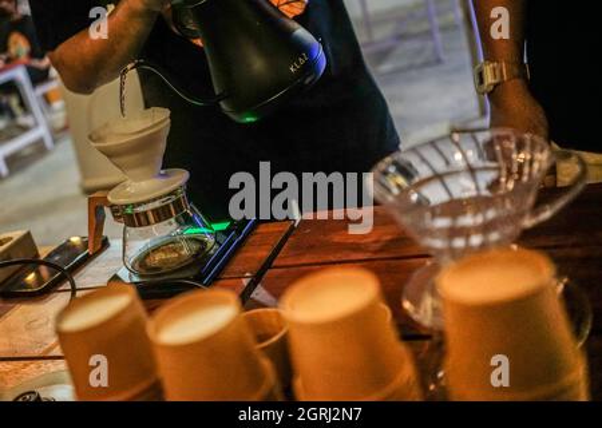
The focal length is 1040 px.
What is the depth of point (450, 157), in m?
0.959
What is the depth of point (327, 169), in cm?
136.3
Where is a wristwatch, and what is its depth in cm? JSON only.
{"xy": [498, 74], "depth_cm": 121.3}
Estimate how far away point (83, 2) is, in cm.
124.2
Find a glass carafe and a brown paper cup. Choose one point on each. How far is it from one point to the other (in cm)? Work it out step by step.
Glass carafe: pixel (163, 234), depth ≈ 116.2 cm
Brown paper cup: pixel (505, 325), depth ≈ 70.3 cm
Offset in the image plane ≈ 29.5 cm
Depth offset = 116.2 − 70.3 = 45.9 cm
Total distance = √(offset in the image plane² + depth offset²) = √(29.5² + 45.9²) = 54.6 cm
